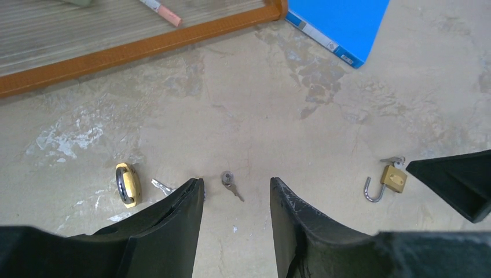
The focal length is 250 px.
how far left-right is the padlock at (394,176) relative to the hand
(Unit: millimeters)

232 mm right

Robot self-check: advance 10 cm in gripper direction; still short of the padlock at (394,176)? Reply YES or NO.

YES

